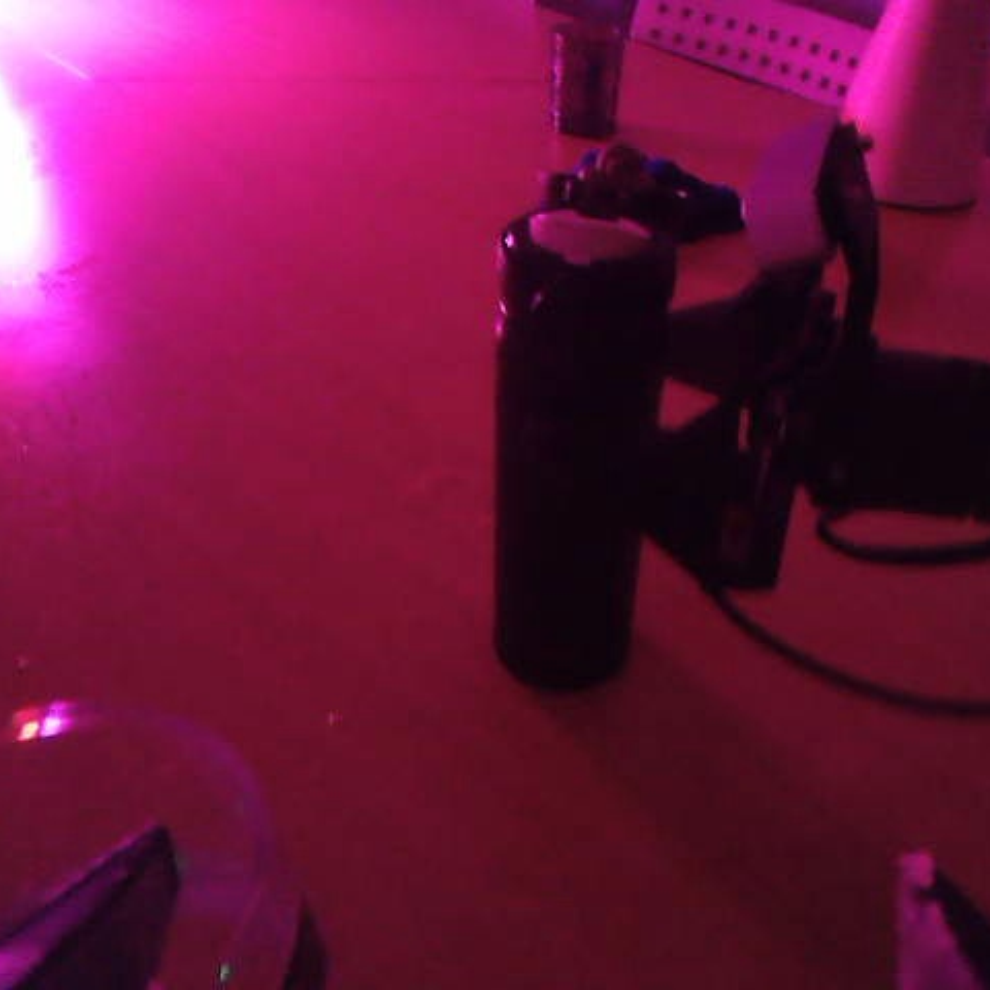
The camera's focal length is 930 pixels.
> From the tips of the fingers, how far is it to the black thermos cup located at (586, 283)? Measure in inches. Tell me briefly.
Around 9.4 inches to the black thermos cup located at (586, 283).
